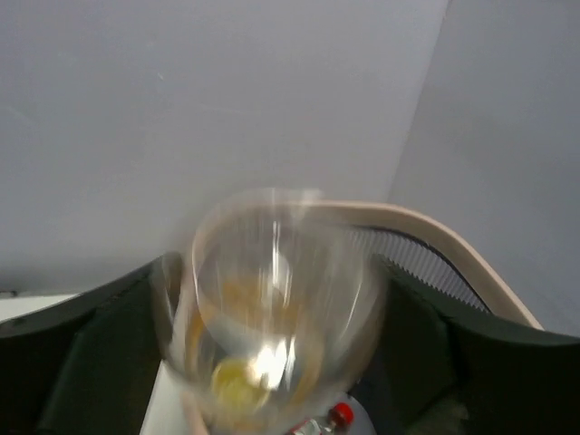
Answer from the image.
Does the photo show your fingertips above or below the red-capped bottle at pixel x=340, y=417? Above.
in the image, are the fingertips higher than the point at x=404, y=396 Yes.
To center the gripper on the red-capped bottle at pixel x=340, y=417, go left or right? Right.
